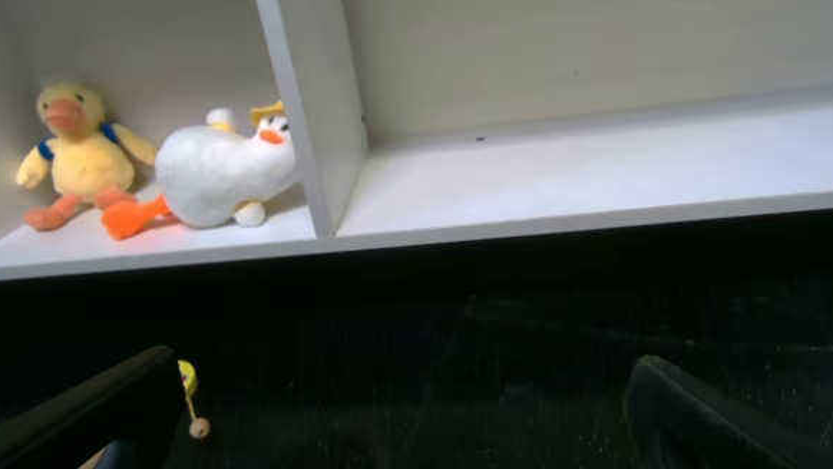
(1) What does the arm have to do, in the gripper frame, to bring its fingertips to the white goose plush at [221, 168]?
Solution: Using the gripper's own axes, the move from the fingertips to the white goose plush at [221, 168] is 13.3 cm left, 5.3 cm down and 23.0 cm forward.
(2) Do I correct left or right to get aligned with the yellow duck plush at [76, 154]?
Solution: Left for the yellow duck plush at [76, 154].
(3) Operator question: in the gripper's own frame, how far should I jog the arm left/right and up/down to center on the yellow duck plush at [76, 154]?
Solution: Aligning the claw with the yellow duck plush at [76, 154] in the gripper frame takes 29.7 cm left and 7.5 cm down.
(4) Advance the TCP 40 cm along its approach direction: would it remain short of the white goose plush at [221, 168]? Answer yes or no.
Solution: No
